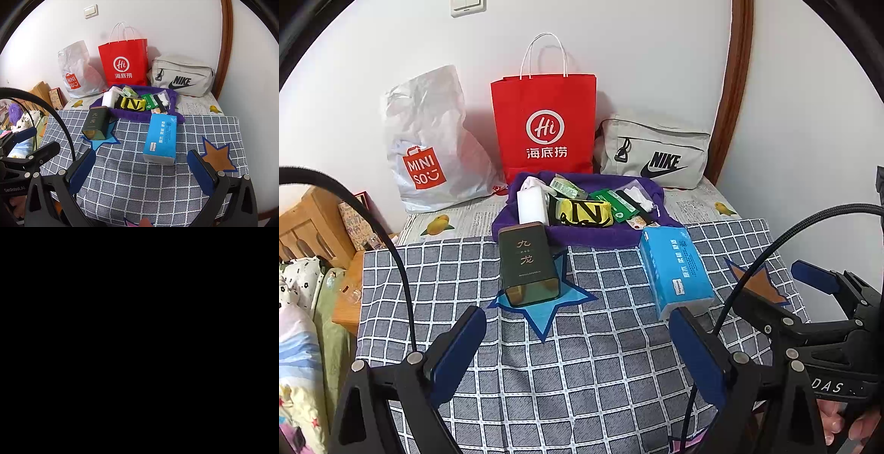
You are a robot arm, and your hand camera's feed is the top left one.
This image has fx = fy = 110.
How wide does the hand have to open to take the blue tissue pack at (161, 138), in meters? 0.085 m
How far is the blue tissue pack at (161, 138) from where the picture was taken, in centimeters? 29.4 cm
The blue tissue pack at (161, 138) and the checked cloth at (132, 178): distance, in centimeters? 14.3 cm
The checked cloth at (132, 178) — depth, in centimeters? 27.3 cm
